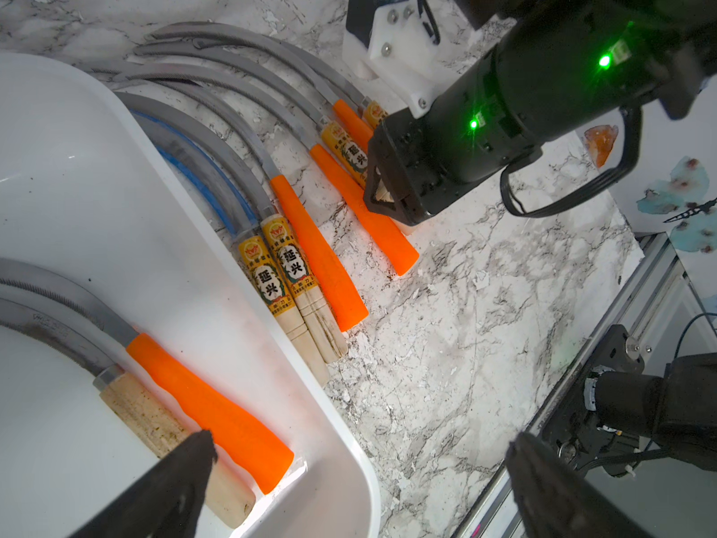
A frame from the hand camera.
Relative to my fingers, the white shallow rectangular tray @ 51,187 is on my left.
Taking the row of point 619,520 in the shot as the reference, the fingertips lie above it.
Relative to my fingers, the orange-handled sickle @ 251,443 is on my left.
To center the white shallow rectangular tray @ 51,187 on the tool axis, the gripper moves 22.2 centimeters left and 4.1 centimeters up.
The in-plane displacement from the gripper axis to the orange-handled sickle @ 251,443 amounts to 7.9 centimeters left and 12.5 centimeters down.
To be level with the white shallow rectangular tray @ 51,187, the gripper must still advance 16.1 centimeters.
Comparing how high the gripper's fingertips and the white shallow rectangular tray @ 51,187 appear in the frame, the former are lower.
